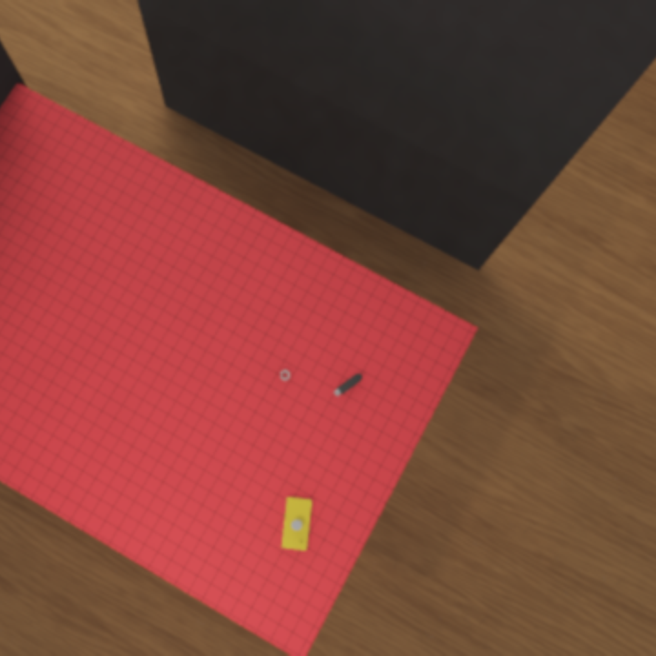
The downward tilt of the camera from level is 77°.
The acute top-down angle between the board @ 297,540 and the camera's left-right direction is 84°.
